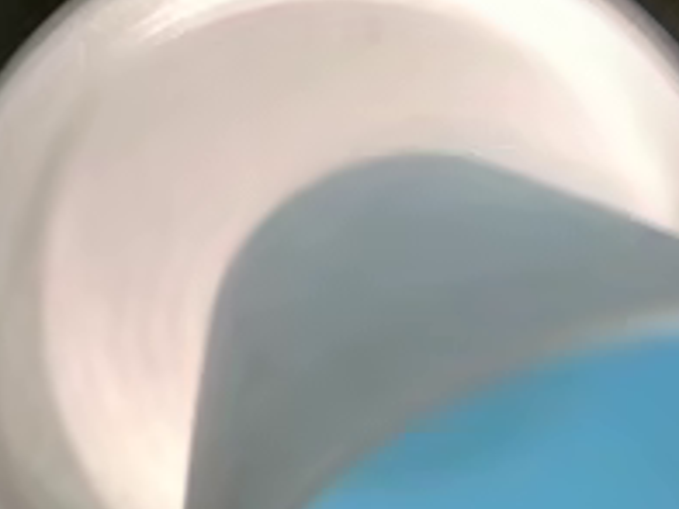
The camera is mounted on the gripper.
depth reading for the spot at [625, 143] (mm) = 269
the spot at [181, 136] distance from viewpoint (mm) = 260
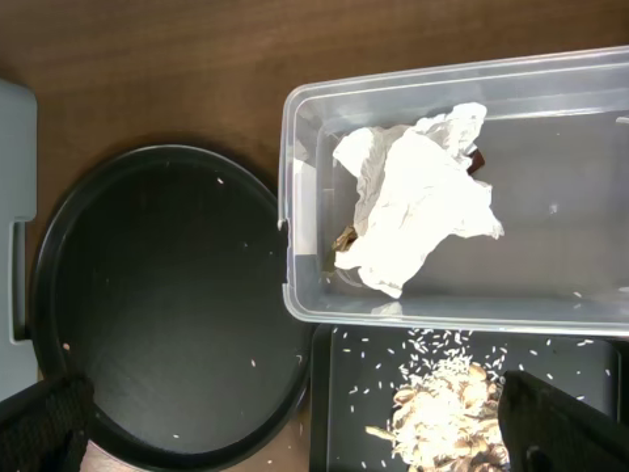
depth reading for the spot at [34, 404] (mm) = 73
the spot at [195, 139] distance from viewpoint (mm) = 474
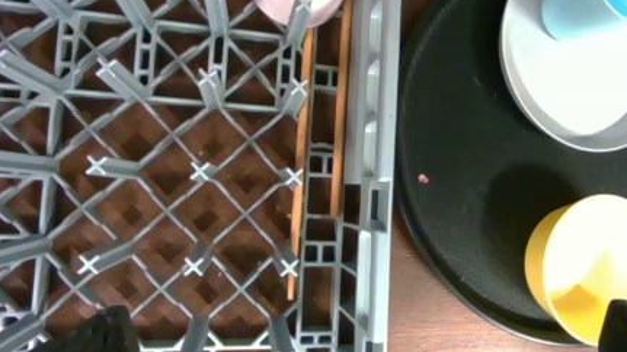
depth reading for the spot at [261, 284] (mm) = 364
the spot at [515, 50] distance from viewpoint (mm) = 398
